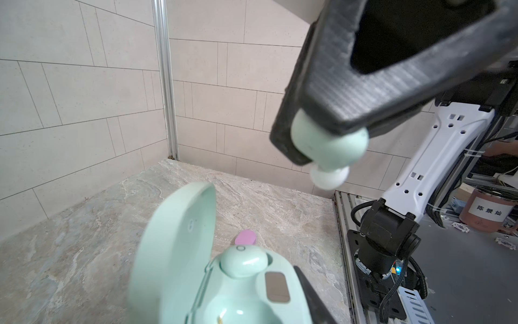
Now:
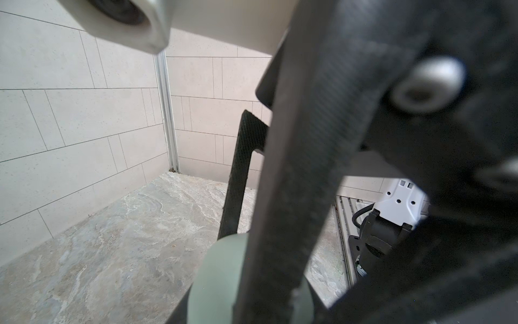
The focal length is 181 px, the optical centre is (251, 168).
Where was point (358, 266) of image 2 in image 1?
[357, 259]
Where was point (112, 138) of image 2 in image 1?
[111, 120]
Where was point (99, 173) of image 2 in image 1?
[97, 155]
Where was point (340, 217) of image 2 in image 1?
[339, 212]
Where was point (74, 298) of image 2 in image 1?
[70, 279]
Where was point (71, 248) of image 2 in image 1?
[67, 230]
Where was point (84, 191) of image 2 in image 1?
[81, 172]
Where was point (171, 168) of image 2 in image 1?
[170, 156]
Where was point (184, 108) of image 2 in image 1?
[186, 94]
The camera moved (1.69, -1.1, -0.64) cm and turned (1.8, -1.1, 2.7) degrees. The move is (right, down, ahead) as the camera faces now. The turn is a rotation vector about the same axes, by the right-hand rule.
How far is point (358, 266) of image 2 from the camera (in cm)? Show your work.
Match in image 1: (357, 259)
Lens distortion: small, but non-square pixels can throw off triangulation
Depth by eye ≈ 40.6 cm
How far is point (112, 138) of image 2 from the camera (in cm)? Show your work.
Match in image 1: (111, 120)
Lens distortion: small
With the camera's turn undone = (111, 120) rotated by (-1.8, 1.1, -2.7) degrees = (116, 133)
Parallax in y = 133 - 138 = -5 px, too small to triangulate
Depth by eye ≈ 59.7 cm
